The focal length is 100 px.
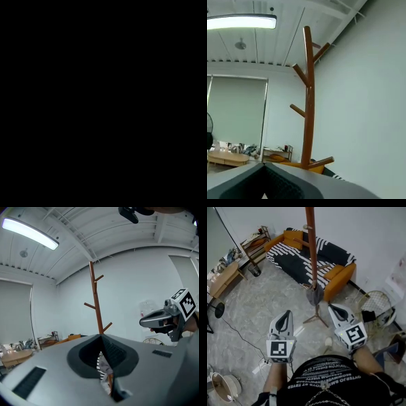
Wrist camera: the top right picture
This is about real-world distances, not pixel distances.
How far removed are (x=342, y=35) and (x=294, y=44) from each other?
3.030 feet

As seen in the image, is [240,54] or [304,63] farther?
[304,63]

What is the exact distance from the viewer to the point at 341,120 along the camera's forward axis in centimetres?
153.8

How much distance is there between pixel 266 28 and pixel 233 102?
1.959 m

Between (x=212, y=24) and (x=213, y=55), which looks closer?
(x=212, y=24)

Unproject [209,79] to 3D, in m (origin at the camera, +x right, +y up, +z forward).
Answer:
(-2.686, 0.691, 2.069)

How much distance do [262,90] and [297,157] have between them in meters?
2.014

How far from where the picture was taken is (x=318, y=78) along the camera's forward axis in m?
2.386

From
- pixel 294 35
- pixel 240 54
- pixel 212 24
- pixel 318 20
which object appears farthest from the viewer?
pixel 240 54

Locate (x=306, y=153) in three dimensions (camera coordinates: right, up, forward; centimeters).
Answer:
(0.7, -17.8, 32.4)

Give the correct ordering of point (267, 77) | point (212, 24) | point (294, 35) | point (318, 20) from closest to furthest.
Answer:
point (212, 24) → point (318, 20) → point (294, 35) → point (267, 77)

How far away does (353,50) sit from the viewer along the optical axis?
58.38 inches

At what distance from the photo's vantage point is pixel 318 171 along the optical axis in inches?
56.42

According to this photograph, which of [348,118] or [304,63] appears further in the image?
[304,63]

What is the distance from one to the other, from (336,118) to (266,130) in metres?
1.658

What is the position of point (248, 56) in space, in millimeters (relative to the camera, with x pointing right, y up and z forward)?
(-1327, 1119, 2180)

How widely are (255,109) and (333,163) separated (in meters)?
2.149

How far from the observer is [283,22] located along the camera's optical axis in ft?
4.904

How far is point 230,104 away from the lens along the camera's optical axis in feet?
7.232

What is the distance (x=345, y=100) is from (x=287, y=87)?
5.531ft

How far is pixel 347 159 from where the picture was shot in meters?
1.230

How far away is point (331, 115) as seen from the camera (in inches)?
69.60

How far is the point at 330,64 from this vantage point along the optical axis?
199.9 cm
